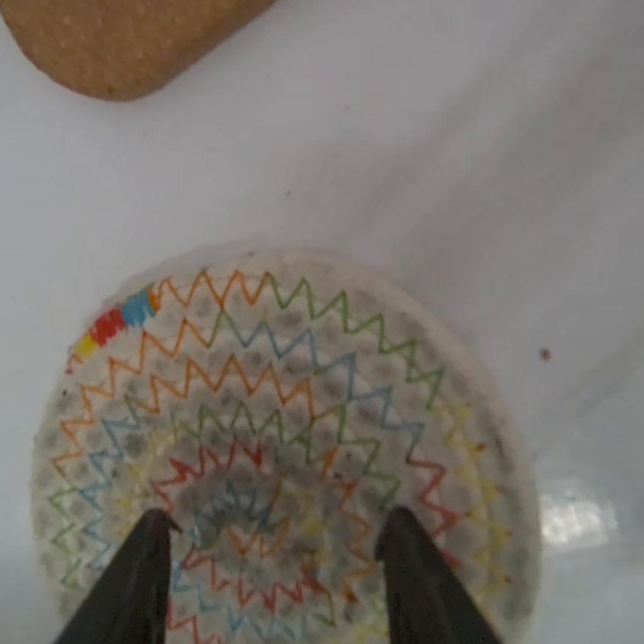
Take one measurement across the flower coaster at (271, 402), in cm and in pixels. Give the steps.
Physical size ≈ 10.7 cm
Edges: (33, 483), (534, 492)
Size in pixels = sqrt((534 - 33)^2 + (492 - 483)^2) = 501 px
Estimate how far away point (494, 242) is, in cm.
9.2
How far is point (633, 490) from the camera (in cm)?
9.2
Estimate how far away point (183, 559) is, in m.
0.103
